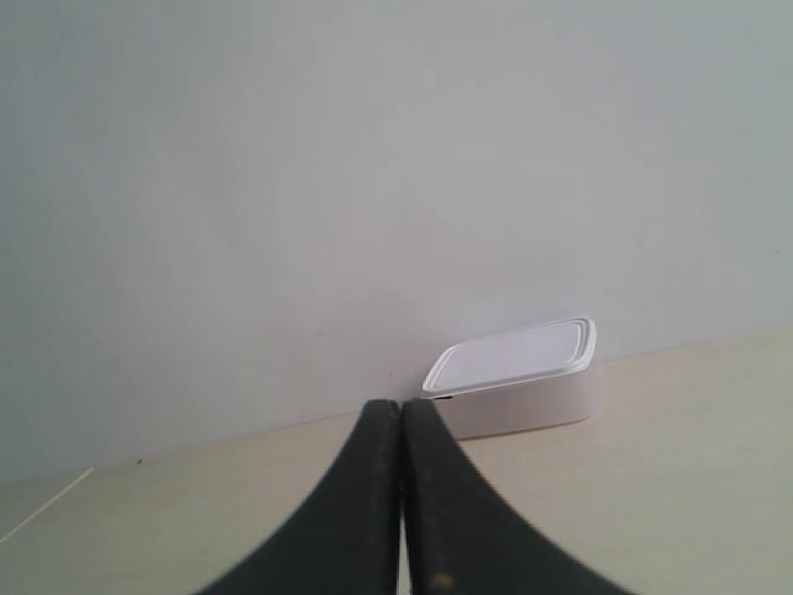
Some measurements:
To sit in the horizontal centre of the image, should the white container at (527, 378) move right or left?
Left.

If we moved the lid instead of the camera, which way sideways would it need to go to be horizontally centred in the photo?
Left.

